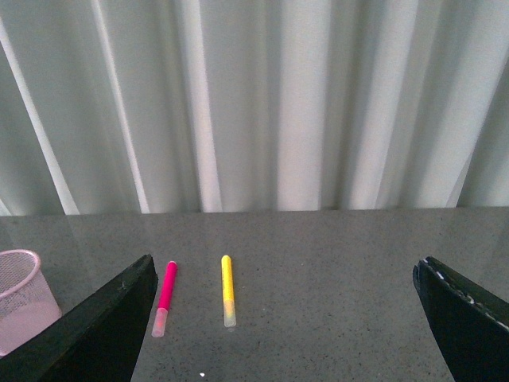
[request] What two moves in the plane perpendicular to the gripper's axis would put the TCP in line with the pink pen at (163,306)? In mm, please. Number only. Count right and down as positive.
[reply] -135, 283
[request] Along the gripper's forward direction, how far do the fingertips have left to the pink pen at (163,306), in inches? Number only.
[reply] 8.8
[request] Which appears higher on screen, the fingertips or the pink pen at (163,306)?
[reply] the fingertips
